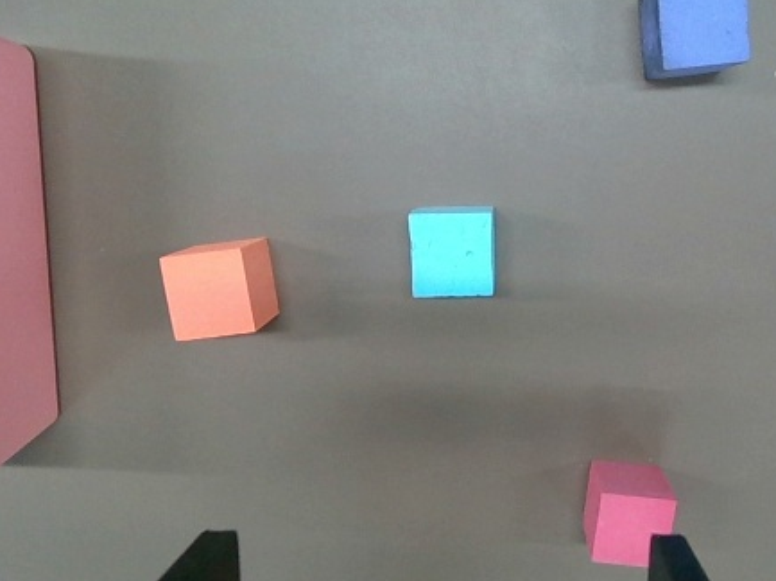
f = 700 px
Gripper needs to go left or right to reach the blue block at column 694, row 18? Right
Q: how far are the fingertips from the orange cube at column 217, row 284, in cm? Roughly 38.2 centimeters
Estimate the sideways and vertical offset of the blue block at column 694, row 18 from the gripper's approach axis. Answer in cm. 14.5 centimeters to the right / 21.4 centimeters up
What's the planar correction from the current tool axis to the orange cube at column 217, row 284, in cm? 18.5 centimeters to the left / 3.6 centimeters up
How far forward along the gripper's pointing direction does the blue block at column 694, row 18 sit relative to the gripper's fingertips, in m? Roughly 0.316 meters
